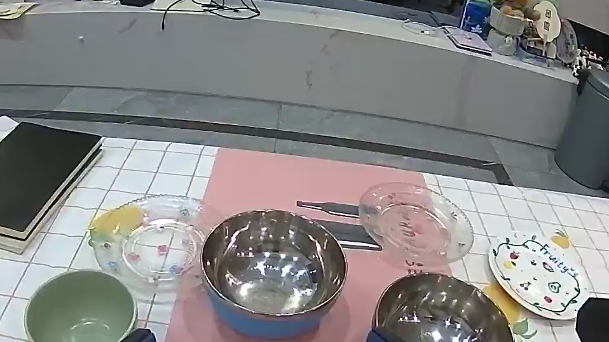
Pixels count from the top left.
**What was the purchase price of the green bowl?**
The photo cannot show this.

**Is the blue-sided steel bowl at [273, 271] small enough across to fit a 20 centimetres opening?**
yes

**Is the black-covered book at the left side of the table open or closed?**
The black-covered book is closed.

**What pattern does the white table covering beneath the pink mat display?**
The white table covering displays a grid of squares.

